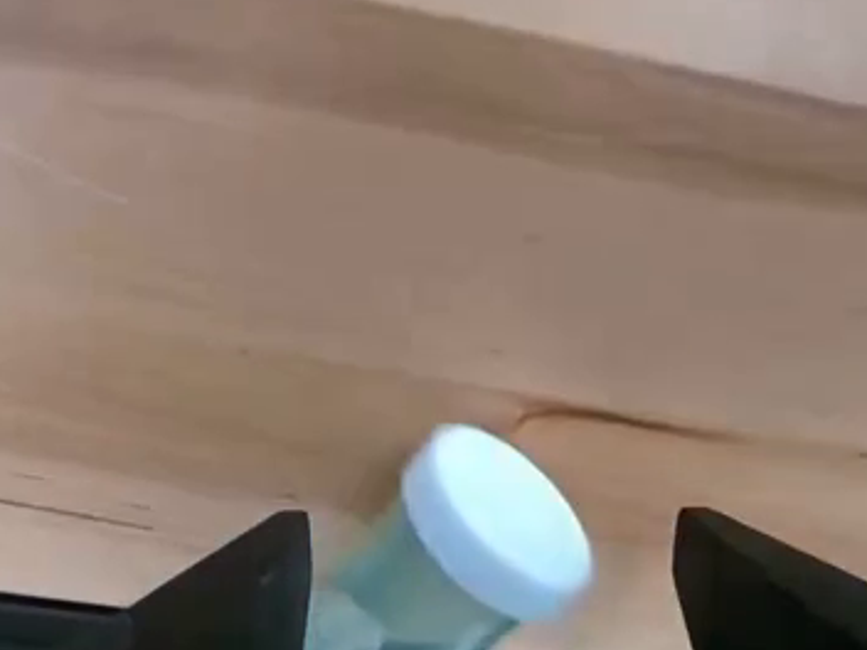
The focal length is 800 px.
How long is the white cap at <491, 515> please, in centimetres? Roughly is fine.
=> Somewhere around 3 centimetres.
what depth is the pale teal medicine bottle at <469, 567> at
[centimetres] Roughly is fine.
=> Roughly 10 centimetres from the viewpoint.
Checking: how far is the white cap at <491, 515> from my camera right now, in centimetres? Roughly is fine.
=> The camera is 11 centimetres from the white cap at <491, 515>.
